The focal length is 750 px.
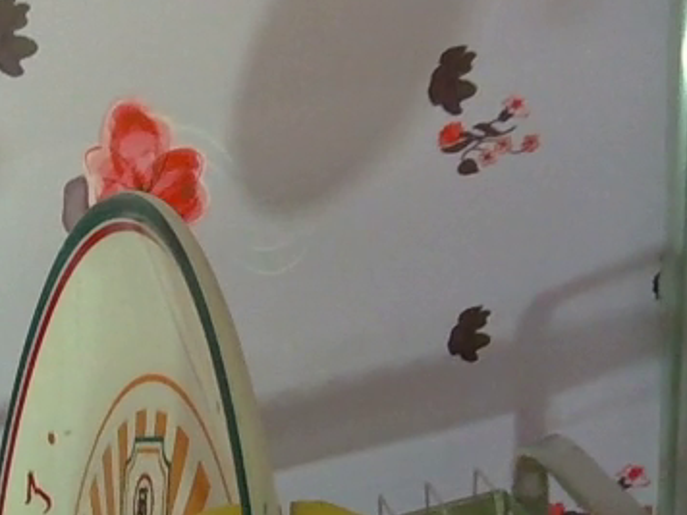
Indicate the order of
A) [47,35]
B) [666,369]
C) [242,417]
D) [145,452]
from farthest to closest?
[666,369] → [47,35] → [145,452] → [242,417]

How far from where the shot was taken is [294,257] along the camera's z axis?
483 mm

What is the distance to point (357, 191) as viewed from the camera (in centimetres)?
48.2

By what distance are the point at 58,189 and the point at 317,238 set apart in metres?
0.16

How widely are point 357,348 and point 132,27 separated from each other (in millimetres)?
254

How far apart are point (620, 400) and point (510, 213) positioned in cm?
18.9

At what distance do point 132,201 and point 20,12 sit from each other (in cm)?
32.5

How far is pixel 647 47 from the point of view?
50.8 cm

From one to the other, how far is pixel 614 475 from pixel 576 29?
1.153 feet

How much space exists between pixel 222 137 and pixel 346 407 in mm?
209

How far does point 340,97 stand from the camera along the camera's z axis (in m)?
0.46

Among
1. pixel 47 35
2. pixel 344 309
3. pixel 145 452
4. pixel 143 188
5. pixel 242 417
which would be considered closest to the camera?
pixel 242 417

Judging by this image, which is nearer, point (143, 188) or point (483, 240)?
point (143, 188)

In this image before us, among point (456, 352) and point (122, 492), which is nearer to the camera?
point (122, 492)

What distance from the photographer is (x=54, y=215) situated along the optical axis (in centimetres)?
42.9

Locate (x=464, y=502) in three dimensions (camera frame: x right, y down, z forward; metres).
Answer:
(0.070, 0.144, 0.454)

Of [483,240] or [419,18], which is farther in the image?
[483,240]

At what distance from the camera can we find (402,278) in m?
0.51

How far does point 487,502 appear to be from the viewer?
1.503 feet

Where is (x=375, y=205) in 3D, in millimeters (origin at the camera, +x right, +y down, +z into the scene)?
(19, -34, 488)

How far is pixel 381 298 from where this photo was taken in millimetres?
511

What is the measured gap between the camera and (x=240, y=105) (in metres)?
0.44

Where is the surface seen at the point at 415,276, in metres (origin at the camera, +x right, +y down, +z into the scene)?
(0.047, 0.013, 0.514)
